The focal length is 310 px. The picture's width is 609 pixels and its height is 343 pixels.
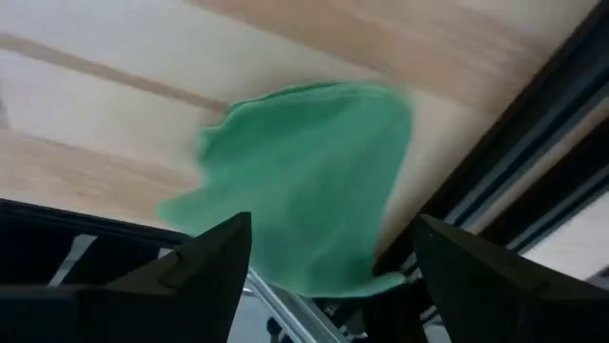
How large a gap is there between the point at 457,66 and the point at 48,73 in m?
0.18

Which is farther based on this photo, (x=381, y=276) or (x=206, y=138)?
(x=381, y=276)

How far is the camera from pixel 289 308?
0.20 m

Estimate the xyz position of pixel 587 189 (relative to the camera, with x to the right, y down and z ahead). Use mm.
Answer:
(153, 8, 166)

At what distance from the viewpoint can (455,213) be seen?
18.6 centimetres

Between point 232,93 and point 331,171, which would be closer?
point 232,93

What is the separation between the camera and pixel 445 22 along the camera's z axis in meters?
0.13

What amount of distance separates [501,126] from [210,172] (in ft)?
0.51

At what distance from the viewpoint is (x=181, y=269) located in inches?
2.59

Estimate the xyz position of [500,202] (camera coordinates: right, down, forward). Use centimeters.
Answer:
(11.7, 1.7, 18.3)

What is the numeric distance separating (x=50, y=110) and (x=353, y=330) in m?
0.21

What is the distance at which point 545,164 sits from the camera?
0.16 meters

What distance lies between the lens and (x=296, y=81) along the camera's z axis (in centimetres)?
14.3

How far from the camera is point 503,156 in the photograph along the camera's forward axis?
6.24 inches

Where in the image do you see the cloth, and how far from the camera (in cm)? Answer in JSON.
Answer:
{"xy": [304, 180], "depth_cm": 17.0}

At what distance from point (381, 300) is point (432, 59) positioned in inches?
6.31

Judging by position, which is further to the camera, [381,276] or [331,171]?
[381,276]

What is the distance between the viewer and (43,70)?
0.14m

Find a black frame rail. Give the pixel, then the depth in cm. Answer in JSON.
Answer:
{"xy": [533, 124], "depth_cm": 14.6}
